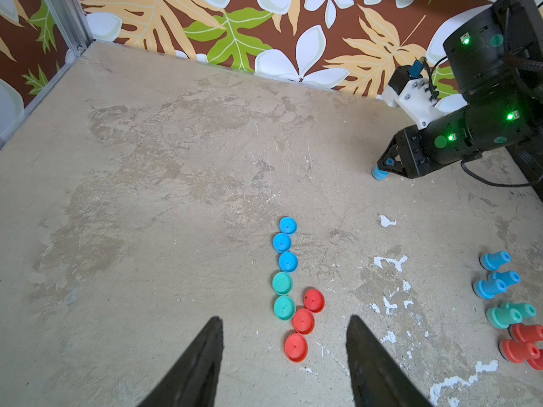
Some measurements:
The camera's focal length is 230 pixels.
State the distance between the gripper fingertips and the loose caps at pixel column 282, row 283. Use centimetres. Approximately 20 centimeters
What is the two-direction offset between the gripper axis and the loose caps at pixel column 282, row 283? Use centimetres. 1 centimeter to the left / 13 centimeters down
